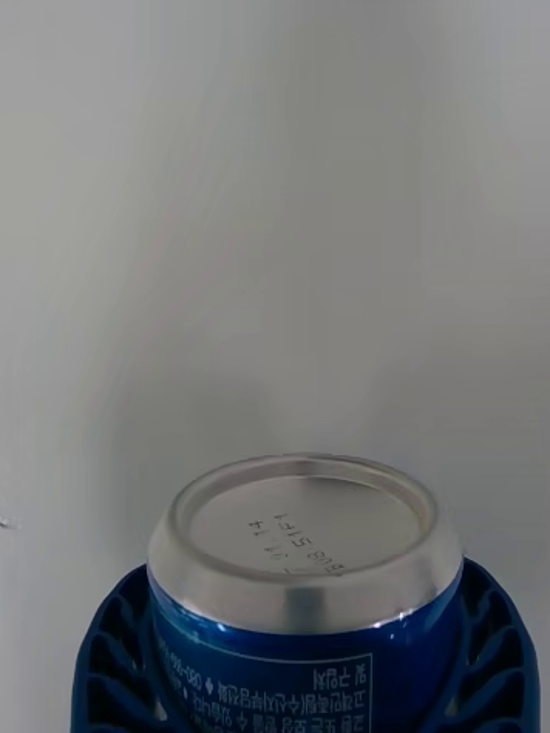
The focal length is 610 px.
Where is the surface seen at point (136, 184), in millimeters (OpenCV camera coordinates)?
(-33, -44, 148)

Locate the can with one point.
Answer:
(300, 604)

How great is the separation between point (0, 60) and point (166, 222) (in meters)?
0.058

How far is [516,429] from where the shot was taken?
14.1 cm

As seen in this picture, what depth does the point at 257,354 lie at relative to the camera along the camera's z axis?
148 mm

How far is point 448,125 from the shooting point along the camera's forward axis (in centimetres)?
13.7

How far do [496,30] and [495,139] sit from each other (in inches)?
0.97

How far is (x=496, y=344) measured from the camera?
0.460 feet

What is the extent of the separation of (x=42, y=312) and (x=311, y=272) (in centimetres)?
6.8

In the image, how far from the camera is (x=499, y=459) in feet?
0.467

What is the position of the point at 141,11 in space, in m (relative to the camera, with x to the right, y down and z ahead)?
(-0.032, -0.085, 0.145)

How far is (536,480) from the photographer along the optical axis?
0.142m

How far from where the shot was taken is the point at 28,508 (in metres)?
0.159

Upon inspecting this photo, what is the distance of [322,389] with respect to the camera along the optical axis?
0.147 meters

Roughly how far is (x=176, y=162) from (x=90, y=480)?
3.23 inches
